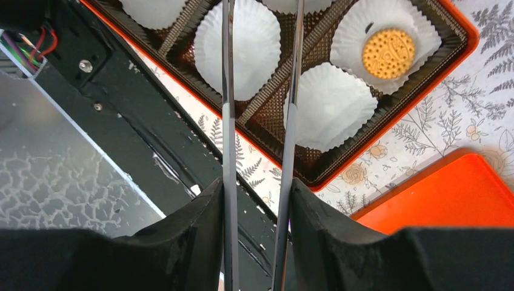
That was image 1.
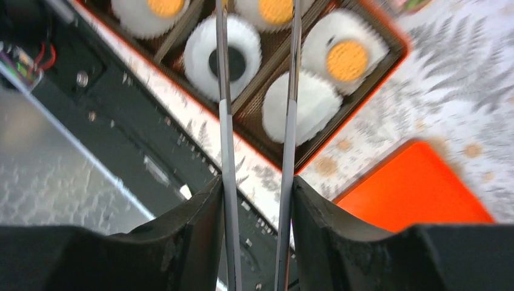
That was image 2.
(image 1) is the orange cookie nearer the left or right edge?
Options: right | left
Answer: right
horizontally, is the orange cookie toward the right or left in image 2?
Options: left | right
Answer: right
